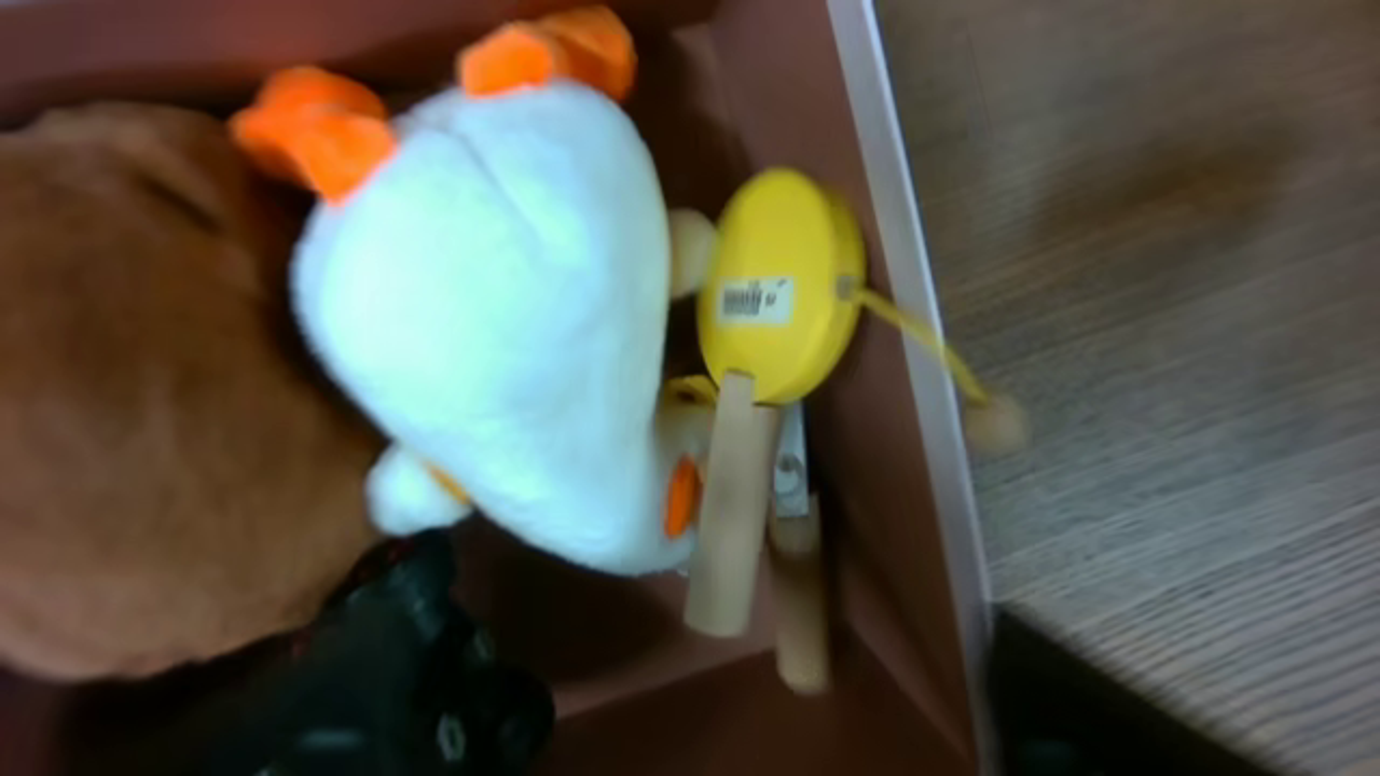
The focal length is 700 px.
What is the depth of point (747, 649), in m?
0.220
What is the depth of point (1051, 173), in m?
0.217
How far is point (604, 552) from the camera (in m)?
0.158
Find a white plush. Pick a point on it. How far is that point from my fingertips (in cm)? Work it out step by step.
Where the fingertips would meet: at (684, 637), depth ≈ 9.5 cm
White plush: at (481, 272), depth ≈ 12.0 cm
Ahead = object depth − fingertip depth = 12.0 − 9.5 = 2.5 cm
Right of the fingertips ≈ -3.5 cm
Down from the fingertips ≈ -5.4 cm
Distance = √(ahead² + right² + down²) = √(2.5² + (-3.5)² + (-5.4)²) = 6.9 cm
